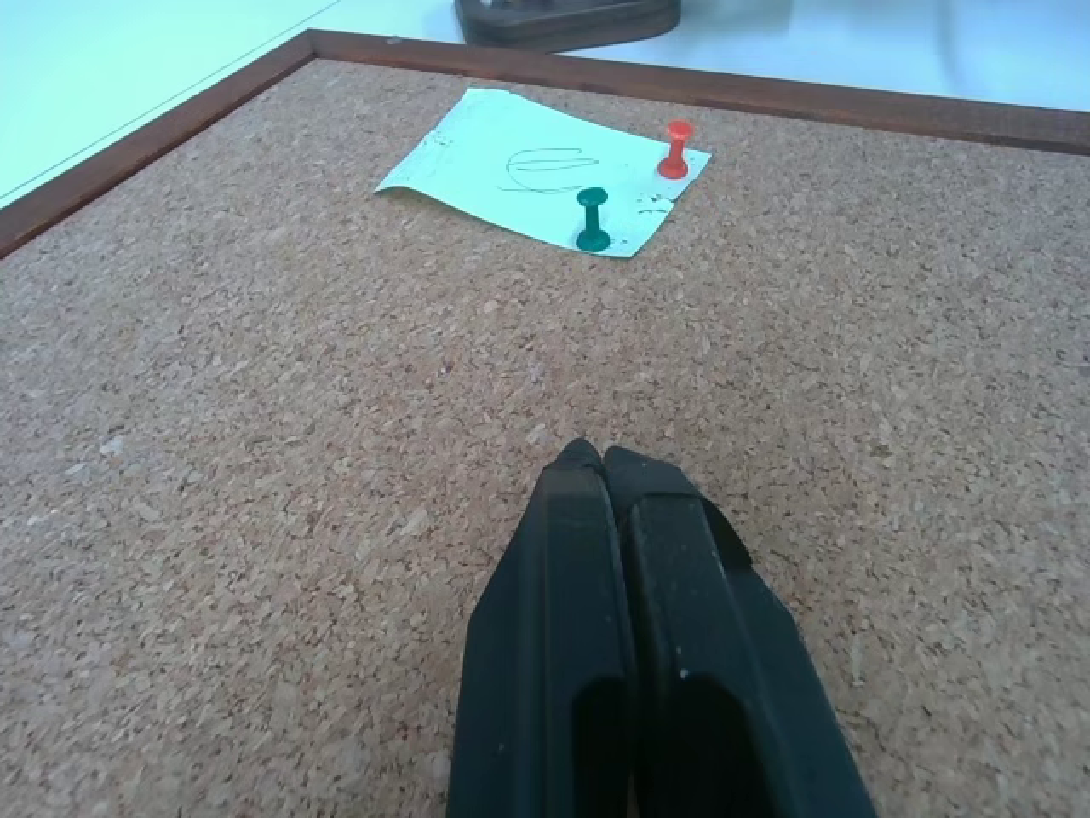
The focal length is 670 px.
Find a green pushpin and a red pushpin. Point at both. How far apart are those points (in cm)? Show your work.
Green pushpin: at (593, 224), depth ≈ 15.0 cm
Red pushpin: at (676, 150), depth ≈ 16.5 cm
Gap in the image plane ≈ 3.1 cm
Depth gap = 16.5 - 15.0 = 1.5 cm
Straight-line distance = √(gap in the image plane² + depth gap²) = √(3.1² + 1.5²) = 3.4 cm
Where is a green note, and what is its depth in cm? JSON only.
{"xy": [528, 172], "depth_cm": 17.5}
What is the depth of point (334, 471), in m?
0.114
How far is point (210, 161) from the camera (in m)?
0.193
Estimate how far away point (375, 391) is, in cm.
12.6
